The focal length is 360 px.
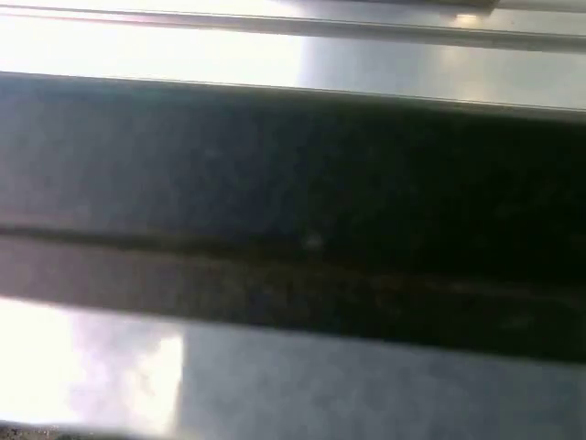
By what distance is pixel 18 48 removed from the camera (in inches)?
8.35

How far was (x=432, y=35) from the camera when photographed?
199 mm

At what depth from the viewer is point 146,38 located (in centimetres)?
21.0

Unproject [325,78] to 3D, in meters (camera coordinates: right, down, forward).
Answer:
(0.019, -0.082, 0.202)

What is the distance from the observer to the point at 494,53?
0.196m

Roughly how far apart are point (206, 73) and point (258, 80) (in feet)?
0.100

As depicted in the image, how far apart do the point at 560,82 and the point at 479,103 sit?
44 millimetres

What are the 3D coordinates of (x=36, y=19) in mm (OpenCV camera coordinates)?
(-151, -122, 213)

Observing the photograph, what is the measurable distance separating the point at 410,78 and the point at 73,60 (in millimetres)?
195

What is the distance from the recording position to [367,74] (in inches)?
7.90

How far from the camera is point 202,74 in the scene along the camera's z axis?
207mm

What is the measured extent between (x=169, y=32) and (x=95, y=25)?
1.79 inches

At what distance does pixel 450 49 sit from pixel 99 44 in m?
0.202

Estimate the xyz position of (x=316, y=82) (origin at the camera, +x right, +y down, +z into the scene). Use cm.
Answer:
(1.4, -8.0, 20.2)

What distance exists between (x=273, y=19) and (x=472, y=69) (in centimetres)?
11.4

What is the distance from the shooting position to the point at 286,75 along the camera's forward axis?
20.4 centimetres

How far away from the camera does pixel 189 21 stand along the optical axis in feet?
0.681

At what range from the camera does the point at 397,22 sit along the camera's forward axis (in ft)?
0.656
